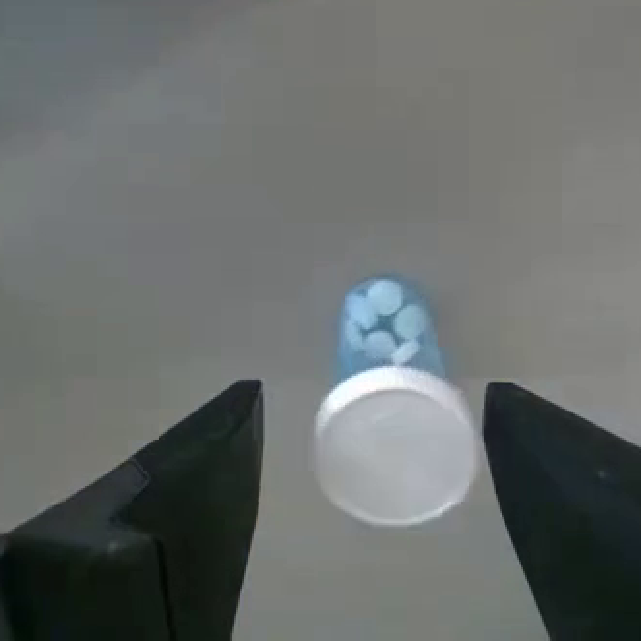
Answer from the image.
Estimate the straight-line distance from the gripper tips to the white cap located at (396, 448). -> ~1.6 centimetres
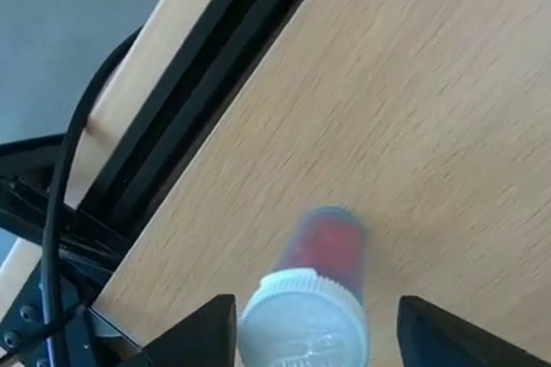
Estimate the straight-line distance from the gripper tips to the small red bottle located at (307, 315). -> ~2.2 centimetres
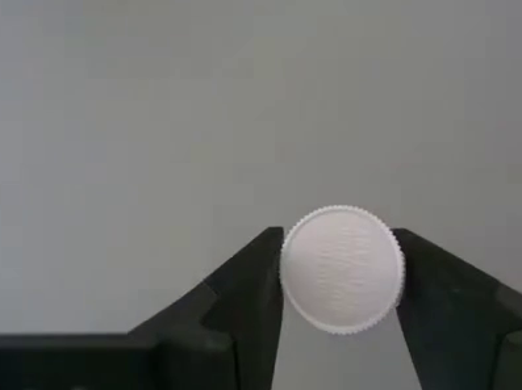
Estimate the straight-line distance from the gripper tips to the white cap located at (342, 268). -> ~2.3 centimetres
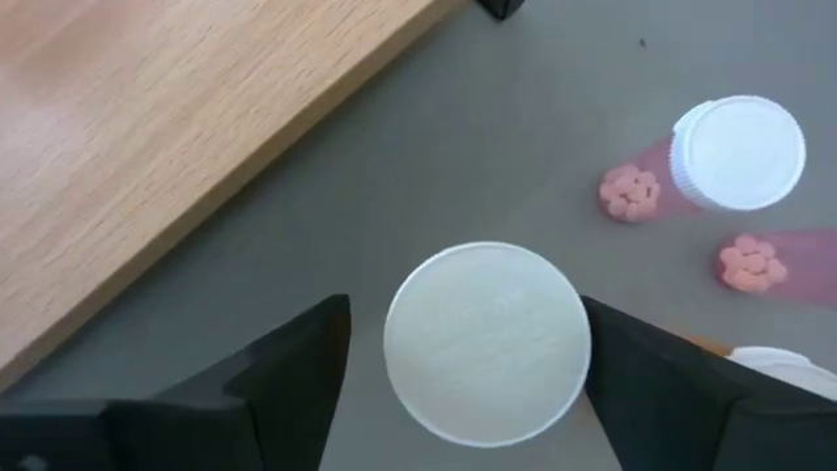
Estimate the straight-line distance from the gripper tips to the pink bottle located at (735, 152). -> ~7.5 centimetres
